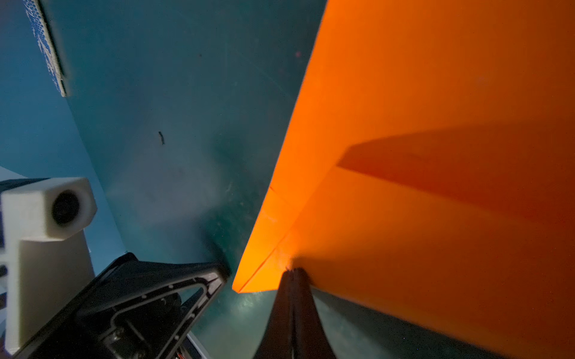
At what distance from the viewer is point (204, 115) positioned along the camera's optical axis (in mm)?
105

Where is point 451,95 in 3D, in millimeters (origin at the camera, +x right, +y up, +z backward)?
(35, 14, -43)

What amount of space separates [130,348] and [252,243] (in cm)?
9.6

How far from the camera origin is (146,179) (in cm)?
20.9

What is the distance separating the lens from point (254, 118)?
0.08 metres

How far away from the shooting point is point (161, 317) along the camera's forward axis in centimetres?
13.2

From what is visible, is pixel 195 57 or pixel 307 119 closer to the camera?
pixel 307 119

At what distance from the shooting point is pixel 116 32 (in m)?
0.15

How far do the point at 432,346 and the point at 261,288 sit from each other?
0.09 m

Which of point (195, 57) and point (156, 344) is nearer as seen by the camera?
point (195, 57)

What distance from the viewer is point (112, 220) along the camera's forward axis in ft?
1.71

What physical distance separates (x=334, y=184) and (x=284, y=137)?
0.03 m

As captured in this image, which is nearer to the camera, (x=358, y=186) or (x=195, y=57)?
(x=358, y=186)

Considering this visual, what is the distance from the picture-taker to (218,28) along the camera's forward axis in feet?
0.26

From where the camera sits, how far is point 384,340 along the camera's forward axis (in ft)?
0.25

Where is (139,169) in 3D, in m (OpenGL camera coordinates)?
(-0.161, -0.003, -0.214)

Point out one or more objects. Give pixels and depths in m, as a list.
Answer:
- paper plane (404, 124): 0.050 m

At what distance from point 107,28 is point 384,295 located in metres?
0.24
